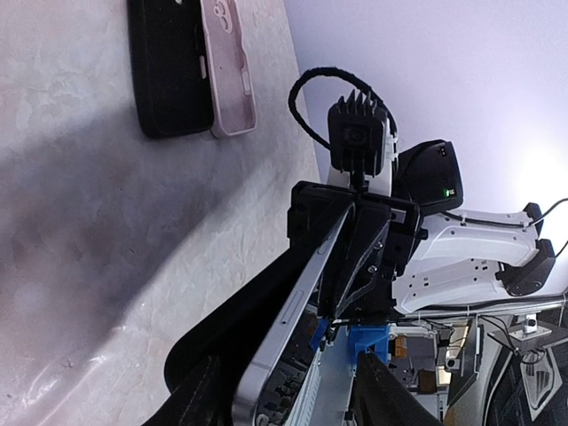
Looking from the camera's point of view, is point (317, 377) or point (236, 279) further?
point (317, 377)

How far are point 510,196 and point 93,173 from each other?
0.764 meters

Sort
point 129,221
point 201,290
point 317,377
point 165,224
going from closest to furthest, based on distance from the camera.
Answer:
1. point 129,221
2. point 165,224
3. point 201,290
4. point 317,377

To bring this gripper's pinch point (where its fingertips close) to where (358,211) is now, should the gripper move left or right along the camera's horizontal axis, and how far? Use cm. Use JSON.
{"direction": "right", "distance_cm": 4.9}

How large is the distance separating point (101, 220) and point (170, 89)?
0.104 metres

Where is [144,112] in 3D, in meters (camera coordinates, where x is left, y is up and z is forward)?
(0.086, 0.062, 0.171)

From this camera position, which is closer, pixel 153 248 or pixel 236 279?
pixel 153 248

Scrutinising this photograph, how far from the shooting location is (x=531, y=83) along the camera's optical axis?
1.532ft

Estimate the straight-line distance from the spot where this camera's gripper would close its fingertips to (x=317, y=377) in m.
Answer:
0.482

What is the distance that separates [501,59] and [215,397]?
699 millimetres

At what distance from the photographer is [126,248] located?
6.34 inches

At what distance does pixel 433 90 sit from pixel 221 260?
0.535m

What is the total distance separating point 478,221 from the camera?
0.340 m

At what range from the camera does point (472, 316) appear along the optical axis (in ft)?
2.462

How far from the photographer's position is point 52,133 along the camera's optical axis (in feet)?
0.380

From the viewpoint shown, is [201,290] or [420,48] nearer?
[201,290]

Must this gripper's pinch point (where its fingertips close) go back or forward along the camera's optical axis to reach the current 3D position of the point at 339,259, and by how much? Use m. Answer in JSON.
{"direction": "forward", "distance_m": 0.093}

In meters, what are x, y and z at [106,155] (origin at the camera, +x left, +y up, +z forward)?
(0.097, 0.031, 0.149)

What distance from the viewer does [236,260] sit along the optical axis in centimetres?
28.6

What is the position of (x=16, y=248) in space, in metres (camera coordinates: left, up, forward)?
(0.113, -0.014, 0.097)

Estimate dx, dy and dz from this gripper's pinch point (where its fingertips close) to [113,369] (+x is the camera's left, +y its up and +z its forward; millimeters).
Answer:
(95, -34, 44)

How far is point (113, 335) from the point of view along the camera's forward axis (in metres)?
0.143

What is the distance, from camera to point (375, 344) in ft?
2.889

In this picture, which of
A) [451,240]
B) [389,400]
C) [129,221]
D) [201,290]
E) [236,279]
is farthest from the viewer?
[451,240]

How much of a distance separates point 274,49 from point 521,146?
0.548 m

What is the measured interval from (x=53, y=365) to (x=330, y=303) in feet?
0.491

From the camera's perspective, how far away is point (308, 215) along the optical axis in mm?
235
